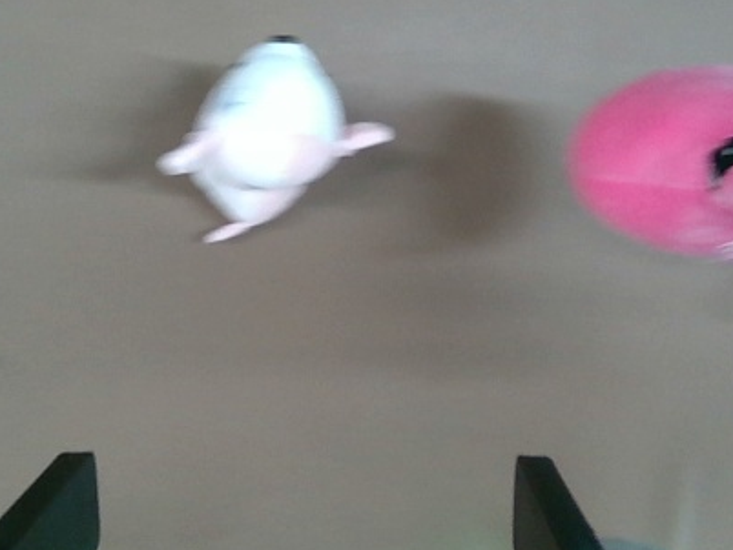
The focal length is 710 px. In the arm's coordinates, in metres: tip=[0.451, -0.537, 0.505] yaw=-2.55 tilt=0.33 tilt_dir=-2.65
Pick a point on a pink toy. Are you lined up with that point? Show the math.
Pink toy: pixel (712, 162)
Where the gripper would land: (156, 239)
Gap right in the picture ≈ 0.362 m
Gap up in the picture ≈ 0.062 m
Picture right, in the arm's axes = (cos(yaw), sin(yaw)) = (cos(-2.55), sin(-2.55)) = (-0.830, -0.558)
Picture up, in the arm's axes = (-sin(yaw), cos(yaw)) = (0.558, -0.830)
Move = gap right × picture right + gap up × picture up = 0.362 × (-0.830, -0.558) + 0.062 × (0.558, -0.830) = (-0.266, -0.253) m
Goal = tip + move = (0.451, -0.537) + (-0.266, -0.253) = (0.185, -0.790) m
Length of the move = √((-0.266)² + (-0.253)²) = 0.367 m
Lined up (within 0.02 m)? 0.367 ≥ 0.02, so no
